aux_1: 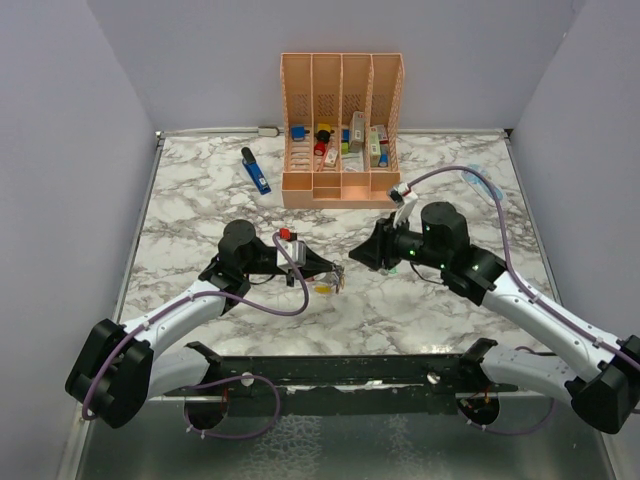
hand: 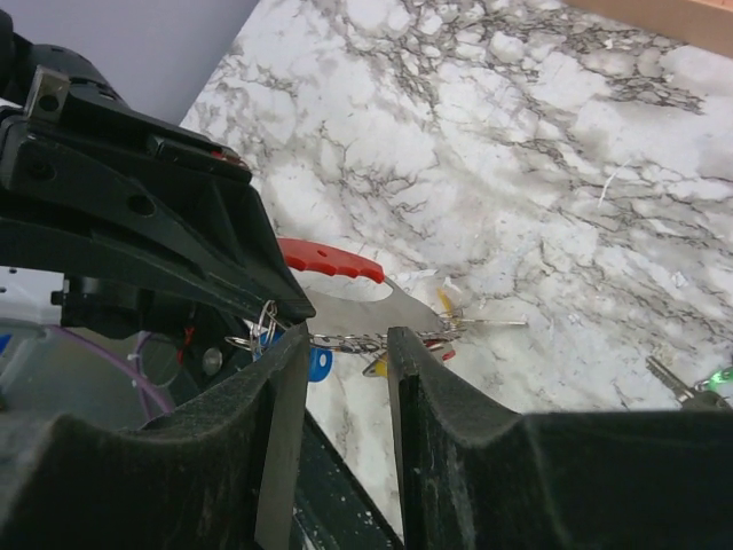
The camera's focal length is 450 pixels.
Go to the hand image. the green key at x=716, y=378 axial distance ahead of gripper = 3.8 cm
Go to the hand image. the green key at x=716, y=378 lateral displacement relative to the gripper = 21.5 cm right
